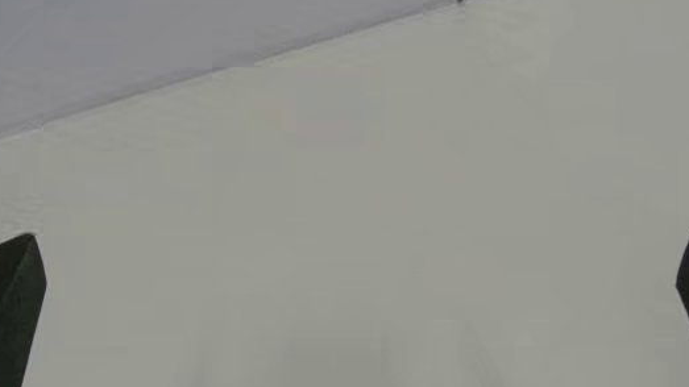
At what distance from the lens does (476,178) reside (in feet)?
1.392

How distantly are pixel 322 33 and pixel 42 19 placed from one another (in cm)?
19.5

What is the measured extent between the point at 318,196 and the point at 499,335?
152 mm

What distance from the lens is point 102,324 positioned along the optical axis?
0.399 meters

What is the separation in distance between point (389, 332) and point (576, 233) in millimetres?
93

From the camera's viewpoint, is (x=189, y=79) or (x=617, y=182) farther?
(x=189, y=79)

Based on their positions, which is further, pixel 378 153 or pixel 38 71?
pixel 38 71

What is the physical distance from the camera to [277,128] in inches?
20.76

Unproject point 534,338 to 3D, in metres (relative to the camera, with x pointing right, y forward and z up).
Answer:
(0.071, 0.320, -0.055)

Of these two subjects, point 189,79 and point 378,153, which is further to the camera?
point 189,79

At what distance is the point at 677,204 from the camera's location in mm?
369

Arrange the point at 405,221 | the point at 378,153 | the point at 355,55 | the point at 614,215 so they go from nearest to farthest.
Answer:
1. the point at 614,215
2. the point at 405,221
3. the point at 378,153
4. the point at 355,55

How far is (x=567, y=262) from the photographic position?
0.354m

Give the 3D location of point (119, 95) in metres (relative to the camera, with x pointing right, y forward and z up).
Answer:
(-0.167, 0.633, 0.071)

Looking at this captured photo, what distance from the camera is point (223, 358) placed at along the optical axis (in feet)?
1.158

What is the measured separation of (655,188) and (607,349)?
0.343 ft

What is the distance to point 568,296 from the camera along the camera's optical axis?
336 mm

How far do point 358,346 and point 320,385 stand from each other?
0.024 meters

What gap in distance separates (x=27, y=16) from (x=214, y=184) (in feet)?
0.708

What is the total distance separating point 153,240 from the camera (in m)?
0.452

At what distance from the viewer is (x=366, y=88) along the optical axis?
0.542m

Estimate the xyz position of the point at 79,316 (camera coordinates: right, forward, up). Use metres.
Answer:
(-0.130, 0.408, -0.061)

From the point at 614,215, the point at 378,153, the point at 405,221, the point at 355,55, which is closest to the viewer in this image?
the point at 614,215
